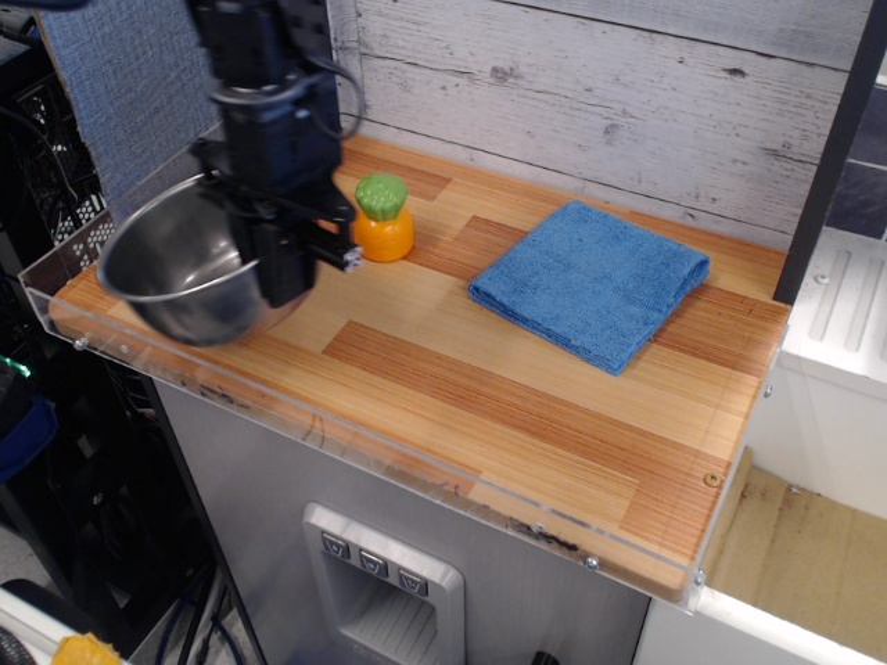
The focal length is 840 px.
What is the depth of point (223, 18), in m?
0.33
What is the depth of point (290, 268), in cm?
38.7
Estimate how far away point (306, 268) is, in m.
0.41
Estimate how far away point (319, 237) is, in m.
0.37
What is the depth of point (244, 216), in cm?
38.5
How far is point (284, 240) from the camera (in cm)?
37.5
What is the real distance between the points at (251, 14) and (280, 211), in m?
0.09
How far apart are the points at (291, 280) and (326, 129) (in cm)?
7.5
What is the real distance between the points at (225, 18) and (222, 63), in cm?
1.8
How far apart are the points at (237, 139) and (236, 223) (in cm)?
4.5
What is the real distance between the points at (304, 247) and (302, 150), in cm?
4.3
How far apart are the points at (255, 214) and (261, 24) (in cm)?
9.4
